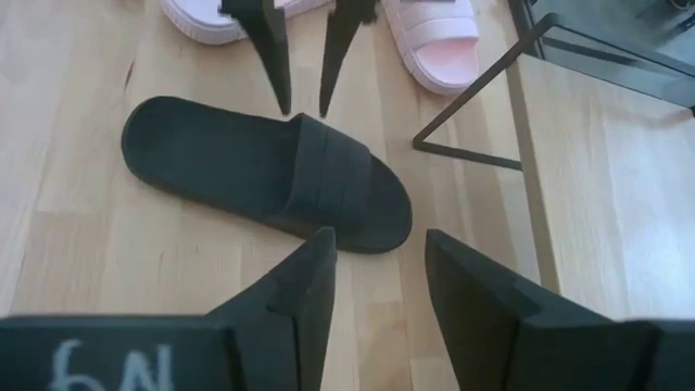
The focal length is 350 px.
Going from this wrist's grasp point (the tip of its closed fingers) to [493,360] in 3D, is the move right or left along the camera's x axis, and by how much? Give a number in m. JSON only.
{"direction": "right", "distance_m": 0.018}

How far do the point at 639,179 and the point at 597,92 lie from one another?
2.84 inches

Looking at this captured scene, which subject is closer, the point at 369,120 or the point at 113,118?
the point at 113,118

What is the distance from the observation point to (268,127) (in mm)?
301

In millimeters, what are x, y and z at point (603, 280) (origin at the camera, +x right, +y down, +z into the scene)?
(151, 51, 206)

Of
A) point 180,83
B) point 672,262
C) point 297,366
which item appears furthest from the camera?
point 180,83

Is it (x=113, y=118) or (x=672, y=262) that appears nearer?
(x=672, y=262)

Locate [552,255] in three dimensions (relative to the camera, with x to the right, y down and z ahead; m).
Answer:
(0.119, 0.035, 0.202)

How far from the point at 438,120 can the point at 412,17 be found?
13.1cm

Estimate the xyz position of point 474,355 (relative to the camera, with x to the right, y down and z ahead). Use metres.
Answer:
(0.028, 0.035, 0.076)

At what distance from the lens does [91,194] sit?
10.26 inches

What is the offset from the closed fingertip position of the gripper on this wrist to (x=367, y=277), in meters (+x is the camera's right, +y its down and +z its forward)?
(0.008, 0.055, 0.202)

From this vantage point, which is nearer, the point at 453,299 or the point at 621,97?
the point at 453,299

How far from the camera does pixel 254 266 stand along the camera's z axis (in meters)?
0.283

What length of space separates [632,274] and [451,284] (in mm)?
201

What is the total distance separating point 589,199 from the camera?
0.746 feet

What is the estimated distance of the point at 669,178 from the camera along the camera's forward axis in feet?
0.871

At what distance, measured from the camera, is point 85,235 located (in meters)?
0.251

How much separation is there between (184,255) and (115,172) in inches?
3.32

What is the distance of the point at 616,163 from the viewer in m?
0.250

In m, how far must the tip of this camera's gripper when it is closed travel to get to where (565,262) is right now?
0.149

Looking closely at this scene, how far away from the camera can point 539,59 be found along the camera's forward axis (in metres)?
0.259

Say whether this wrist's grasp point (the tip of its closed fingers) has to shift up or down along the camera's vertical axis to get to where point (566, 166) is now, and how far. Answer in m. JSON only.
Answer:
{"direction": "up", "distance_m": 0.037}

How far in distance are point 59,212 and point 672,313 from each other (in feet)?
1.351

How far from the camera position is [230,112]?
0.295m

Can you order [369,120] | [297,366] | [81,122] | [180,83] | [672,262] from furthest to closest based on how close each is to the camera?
[369,120], [180,83], [81,122], [672,262], [297,366]

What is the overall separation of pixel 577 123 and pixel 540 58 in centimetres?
5.6
